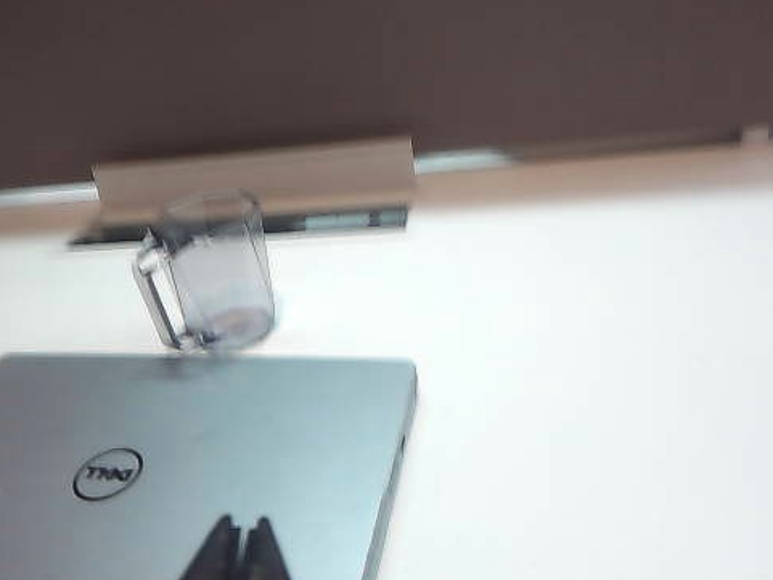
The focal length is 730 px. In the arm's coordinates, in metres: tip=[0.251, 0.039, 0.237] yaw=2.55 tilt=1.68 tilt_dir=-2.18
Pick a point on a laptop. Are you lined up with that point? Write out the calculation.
Laptop: at (45, 514)
Spot straight below the gripper: below the picture
Gap right in the picture ≈ -0.179 m
Gap up in the picture ≈ 0.230 m
Picture right, in the arm's axes = (cos(yaw), sin(yaw)) = (cos(2.55), sin(2.55)) = (-0.830, 0.558)
Picture up, in the arm's axes = (-sin(yaw), cos(yaw)) = (-0.558, -0.830)
Move = gap right * picture right + gap up * picture up = -0.179 * (-0.830, 0.558) + 0.230 * (-0.558, -0.830) = (0.020, -0.291) m
Target = tip + move = (0.251, 0.039) + (0.020, -0.291) = (0.271, -0.252) m
Length of the move = sqrt(0.020^2 + (-0.291)^2) = 0.292 m
Lined up (within 0.02 m)? 0.292 >= 0.02, so no
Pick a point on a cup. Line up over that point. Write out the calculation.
Cup: at (206, 241)
Spot straight below the gripper: below the picture
Gap right in the picture ≈ -0.094 m
Gap up in the picture ≈ 0.384 m
Picture right, in the arm's axes = (cos(yaw), sin(yaw)) = (cos(2.55), sin(2.55)) = (-0.830, 0.558)
Picture up, in the arm's axes = (-sin(yaw), cos(yaw)) = (-0.558, -0.830)
Move = gap right * picture right + gap up * picture up = -0.094 * (-0.830, 0.558) + 0.384 * (-0.558, -0.830) = (-0.136, -0.371) m
Target = tip + move = (0.251, 0.039) + (-0.136, -0.371) = (0.115, -0.332) m
Length of the move = sqrt((-0.136)^2 + (-0.371)^2) = 0.395 m
Lined up to begin with (within 0.02 m)? 0.395 >= 0.02, so no
